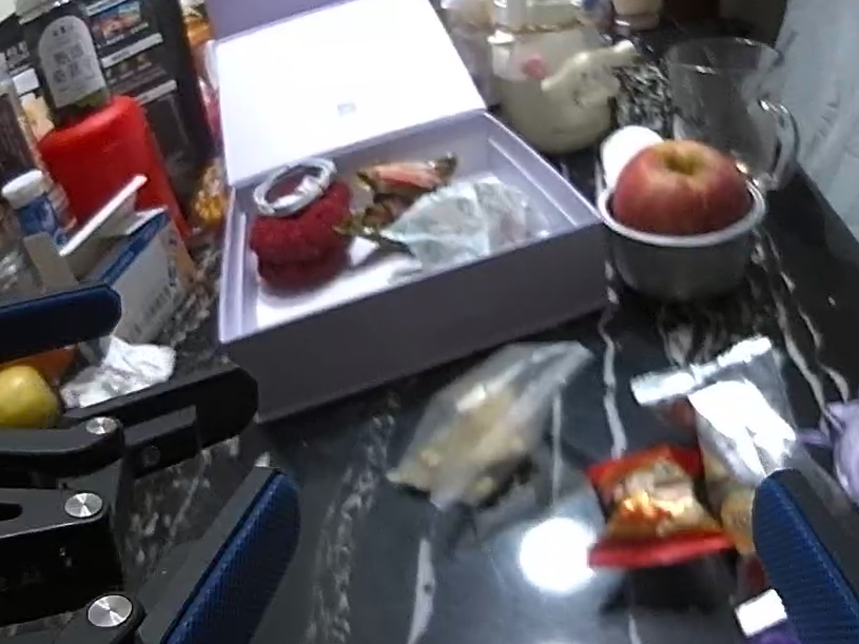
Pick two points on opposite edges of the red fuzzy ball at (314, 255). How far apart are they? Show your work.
Physical size ≈ 5.1 cm
Endpoints: (296, 214), (326, 281)
Size in pixels = √((326 − 296)² + (281 − 214)²) = 73 px
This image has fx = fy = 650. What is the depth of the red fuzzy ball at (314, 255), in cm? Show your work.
Distance = focal length × physical size / size in pixels = 650 × 5.1 / 73 = 45.4 cm
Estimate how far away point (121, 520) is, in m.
0.094
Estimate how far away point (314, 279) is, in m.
0.437
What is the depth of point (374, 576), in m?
0.255
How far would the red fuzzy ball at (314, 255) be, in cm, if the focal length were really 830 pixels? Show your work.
Distance = focal length × physical size / size in pixels = 830 × 5.1 / 73 = 58.0 cm
